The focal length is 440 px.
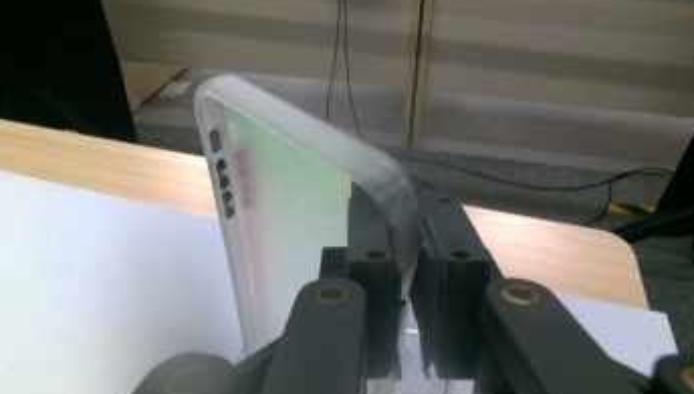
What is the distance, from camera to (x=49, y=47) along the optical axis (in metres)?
1.128

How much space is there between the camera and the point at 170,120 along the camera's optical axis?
6.116 feet

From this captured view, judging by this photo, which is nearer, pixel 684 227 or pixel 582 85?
pixel 684 227

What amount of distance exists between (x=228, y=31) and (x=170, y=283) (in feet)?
4.272

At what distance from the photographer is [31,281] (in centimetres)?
33.5

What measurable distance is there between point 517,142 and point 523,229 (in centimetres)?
141.3

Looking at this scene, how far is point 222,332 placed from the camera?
299 millimetres

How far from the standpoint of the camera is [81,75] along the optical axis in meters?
1.236

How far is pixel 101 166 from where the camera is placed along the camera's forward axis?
1.570 ft

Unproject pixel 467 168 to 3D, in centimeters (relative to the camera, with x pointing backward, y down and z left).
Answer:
(-159.7, -10.4, -44.1)

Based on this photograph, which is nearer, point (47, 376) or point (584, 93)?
point (47, 376)

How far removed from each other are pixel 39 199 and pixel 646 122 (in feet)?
6.279

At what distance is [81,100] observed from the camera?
4.186ft

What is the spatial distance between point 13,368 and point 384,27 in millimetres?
1268

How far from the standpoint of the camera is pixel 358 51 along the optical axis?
1.401 m

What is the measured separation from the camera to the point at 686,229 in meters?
1.112

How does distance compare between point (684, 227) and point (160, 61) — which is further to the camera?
point (160, 61)

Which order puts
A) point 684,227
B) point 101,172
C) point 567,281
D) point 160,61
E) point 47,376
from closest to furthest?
1. point 47,376
2. point 567,281
3. point 101,172
4. point 684,227
5. point 160,61

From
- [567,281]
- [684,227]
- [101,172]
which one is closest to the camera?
[567,281]

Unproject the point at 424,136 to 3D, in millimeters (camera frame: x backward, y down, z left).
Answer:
(-1749, -242, -312)

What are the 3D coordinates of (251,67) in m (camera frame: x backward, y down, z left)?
(-1.522, -0.446, 0.329)

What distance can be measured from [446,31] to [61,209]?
118.4cm

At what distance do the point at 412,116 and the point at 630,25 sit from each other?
2.264ft
